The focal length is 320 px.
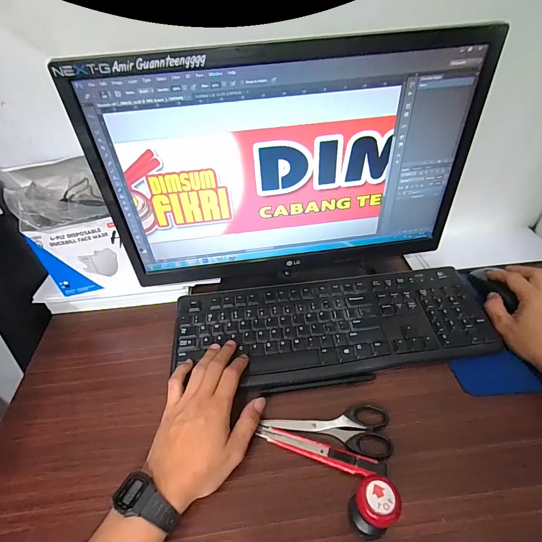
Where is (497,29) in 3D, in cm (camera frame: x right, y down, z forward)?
(22.0, -23.5, 31.4)

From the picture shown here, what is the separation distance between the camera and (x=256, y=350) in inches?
17.11

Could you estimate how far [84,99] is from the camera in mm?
309

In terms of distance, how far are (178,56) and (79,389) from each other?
418 millimetres

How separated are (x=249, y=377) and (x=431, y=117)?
0.376m

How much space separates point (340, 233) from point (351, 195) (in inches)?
2.22

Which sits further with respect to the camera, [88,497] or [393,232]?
[393,232]

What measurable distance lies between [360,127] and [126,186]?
10.75 inches

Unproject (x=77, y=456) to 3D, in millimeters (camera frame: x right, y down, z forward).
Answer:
(-221, 212, 368)

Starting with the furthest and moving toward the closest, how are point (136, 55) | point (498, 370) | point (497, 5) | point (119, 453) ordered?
1. point (497, 5)
2. point (498, 370)
3. point (119, 453)
4. point (136, 55)

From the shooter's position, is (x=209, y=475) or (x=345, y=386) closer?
(x=209, y=475)

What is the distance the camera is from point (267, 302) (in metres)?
0.484

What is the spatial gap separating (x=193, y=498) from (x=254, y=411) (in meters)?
0.099

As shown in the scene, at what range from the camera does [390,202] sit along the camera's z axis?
42.3 centimetres

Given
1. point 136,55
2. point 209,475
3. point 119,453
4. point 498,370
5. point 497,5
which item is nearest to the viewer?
point 136,55

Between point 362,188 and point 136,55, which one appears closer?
point 136,55

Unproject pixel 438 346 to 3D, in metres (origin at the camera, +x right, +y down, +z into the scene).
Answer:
(0.224, 0.101, 0.430)

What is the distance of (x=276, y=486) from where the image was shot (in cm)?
33.7

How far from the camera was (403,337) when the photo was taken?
0.439 meters

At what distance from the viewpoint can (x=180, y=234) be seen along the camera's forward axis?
16.38 inches

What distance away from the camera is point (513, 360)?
422mm

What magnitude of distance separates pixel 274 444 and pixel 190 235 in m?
0.272

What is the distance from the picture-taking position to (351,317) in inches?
18.14
